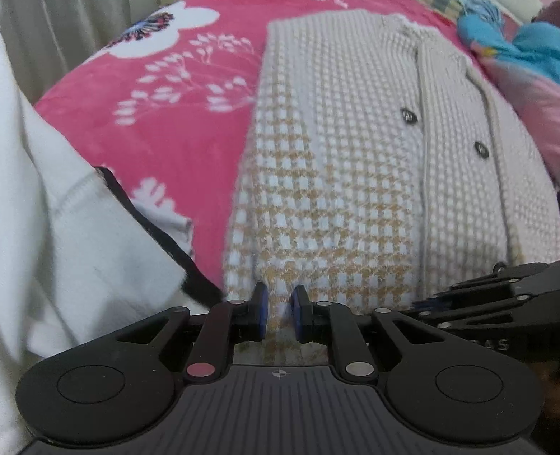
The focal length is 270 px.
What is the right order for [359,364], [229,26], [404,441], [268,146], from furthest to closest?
[229,26] → [268,146] → [359,364] → [404,441]

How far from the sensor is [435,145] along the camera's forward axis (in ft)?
0.822

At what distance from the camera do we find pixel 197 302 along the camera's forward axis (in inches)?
6.25

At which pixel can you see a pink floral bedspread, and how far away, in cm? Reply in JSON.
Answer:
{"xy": [154, 111], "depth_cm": 22.4}

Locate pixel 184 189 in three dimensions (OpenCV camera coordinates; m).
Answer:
(-0.074, -0.029, 0.198)

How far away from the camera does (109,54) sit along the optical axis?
261mm

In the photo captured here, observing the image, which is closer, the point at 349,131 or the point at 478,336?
the point at 478,336

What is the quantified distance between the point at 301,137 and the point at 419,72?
0.286 metres

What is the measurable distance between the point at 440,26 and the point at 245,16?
656 millimetres

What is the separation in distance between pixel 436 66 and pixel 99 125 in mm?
493

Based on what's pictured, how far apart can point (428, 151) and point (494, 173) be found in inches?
4.67

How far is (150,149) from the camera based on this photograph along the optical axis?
208mm

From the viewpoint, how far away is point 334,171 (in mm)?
207

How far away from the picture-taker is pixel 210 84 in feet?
0.809

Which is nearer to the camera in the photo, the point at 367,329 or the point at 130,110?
the point at 367,329

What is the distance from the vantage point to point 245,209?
176mm

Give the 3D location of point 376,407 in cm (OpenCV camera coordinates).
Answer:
(2.2, 4.1, 4.8)

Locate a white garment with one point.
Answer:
(46, 226)

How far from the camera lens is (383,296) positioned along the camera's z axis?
17.4 centimetres
